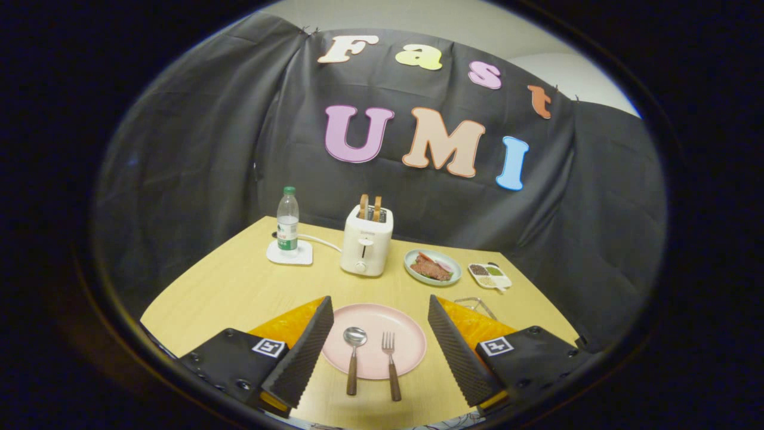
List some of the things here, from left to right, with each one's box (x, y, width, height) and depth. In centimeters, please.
- white coaster: [266, 240, 47, 25], 52.3 cm
- plastic water bottle: [276, 186, 23, 71], 45.6 cm
- pink plate: [322, 303, 104, 77], 35.9 cm
- colorful letter cutout: [325, 105, 69, 58], 73.0 cm
- white toaster: [340, 205, 53, 72], 47.2 cm
- metal spoon: [343, 327, 24, 68], 29.6 cm
- metal fork: [382, 332, 20, 69], 30.3 cm
- colorful letter cutout: [402, 108, 83, 69], 76.1 cm
- light green plate: [404, 249, 58, 38], 63.6 cm
- cooked meat: [410, 254, 42, 27], 57.1 cm
- colorful letter cutout: [496, 136, 33, 55], 81.9 cm

